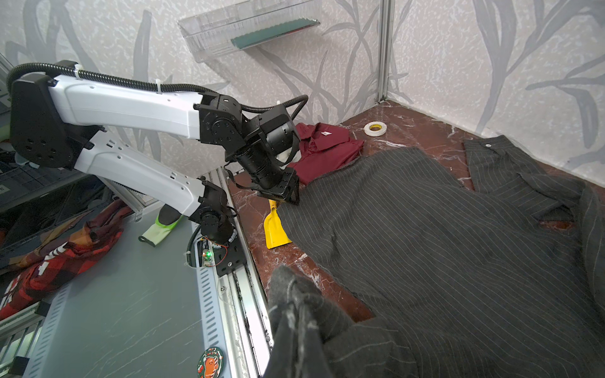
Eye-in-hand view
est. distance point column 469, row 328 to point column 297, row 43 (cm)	78.4
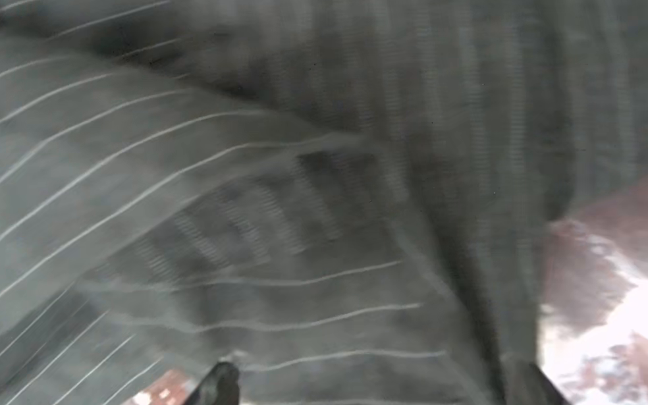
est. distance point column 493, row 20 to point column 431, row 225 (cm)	5.5
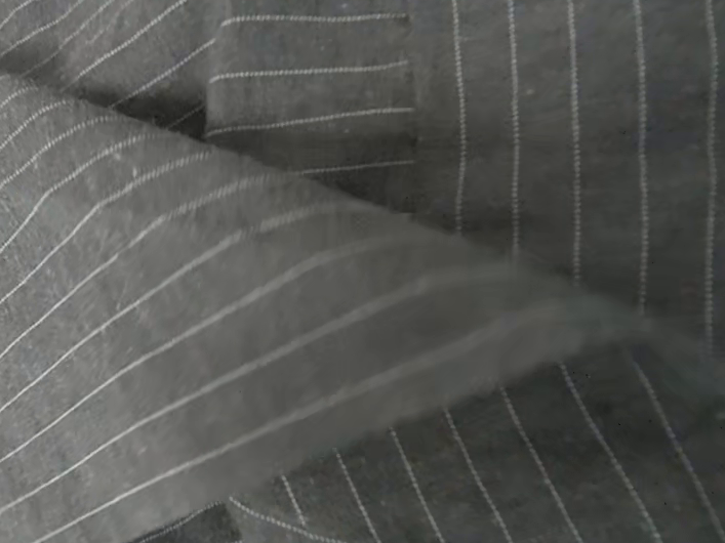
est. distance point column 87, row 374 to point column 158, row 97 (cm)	7.0
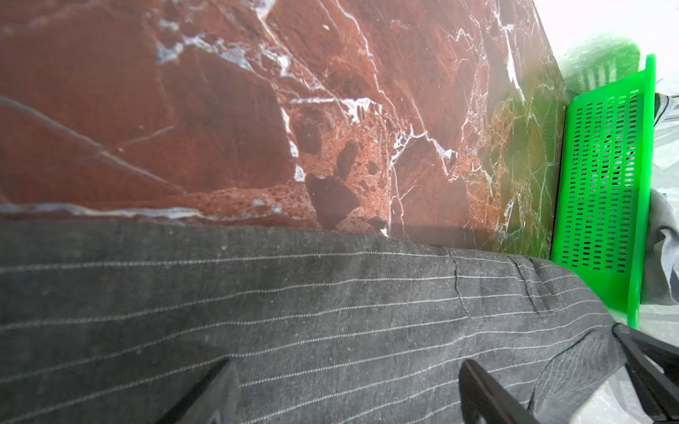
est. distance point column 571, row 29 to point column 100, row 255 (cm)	57.7
